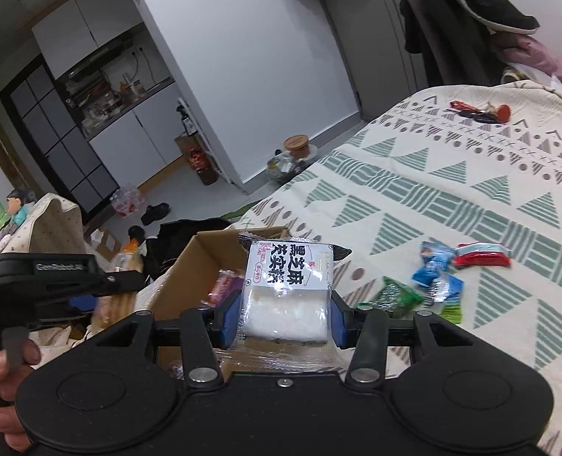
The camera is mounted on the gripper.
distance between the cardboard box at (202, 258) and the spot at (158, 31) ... 1.24 m
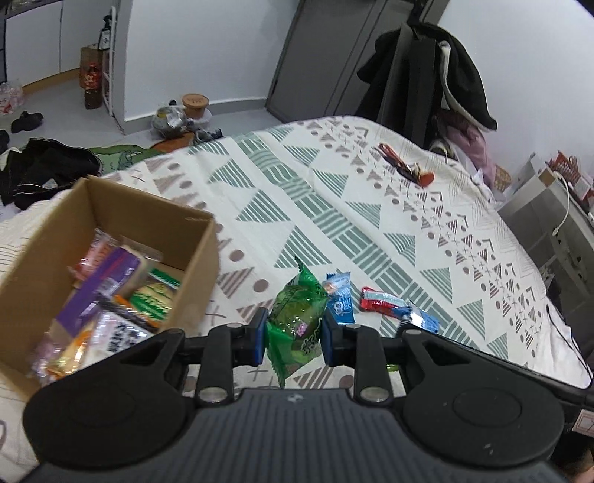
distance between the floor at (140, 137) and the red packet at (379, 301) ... 1.30 m
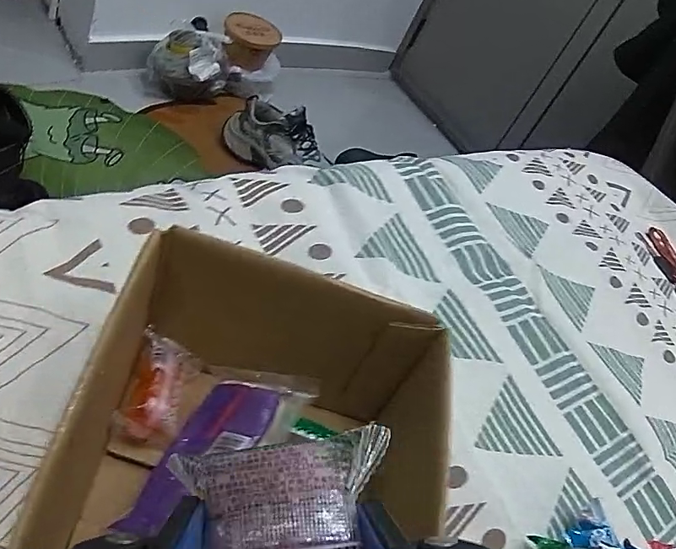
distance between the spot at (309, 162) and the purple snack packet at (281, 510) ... 1.10 m
